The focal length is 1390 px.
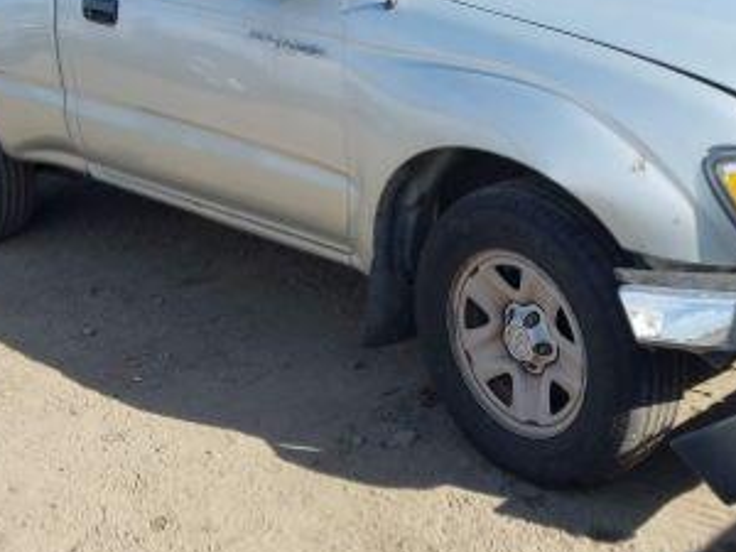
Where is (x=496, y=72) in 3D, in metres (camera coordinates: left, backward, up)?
(-0.32, -3.44, 0.51)

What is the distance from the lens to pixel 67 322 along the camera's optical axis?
16.8 ft

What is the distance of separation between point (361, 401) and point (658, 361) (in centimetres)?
123

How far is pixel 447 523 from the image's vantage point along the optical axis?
365 centimetres

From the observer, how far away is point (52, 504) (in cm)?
395

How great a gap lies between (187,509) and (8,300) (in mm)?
1841

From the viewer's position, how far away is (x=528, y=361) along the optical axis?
3.60 metres

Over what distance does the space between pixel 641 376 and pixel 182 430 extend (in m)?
1.54

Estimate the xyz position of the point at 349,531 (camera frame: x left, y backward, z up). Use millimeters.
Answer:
(43, -3672, -653)

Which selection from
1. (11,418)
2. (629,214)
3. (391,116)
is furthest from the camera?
(11,418)

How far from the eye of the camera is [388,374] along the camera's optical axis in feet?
14.8

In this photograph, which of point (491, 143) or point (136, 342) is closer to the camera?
point (491, 143)

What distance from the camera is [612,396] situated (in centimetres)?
336

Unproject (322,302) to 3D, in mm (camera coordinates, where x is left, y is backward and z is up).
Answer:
(161, -5115, -95)

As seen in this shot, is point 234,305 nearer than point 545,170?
No

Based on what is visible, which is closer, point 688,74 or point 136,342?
point 688,74

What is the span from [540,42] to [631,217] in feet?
1.77

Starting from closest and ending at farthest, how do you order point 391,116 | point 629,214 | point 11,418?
point 629,214, point 391,116, point 11,418

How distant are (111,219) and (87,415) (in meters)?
1.90

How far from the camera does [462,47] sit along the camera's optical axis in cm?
353

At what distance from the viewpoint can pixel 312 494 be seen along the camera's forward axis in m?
3.86

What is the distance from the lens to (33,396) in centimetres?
458

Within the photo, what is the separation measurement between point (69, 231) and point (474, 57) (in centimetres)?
299
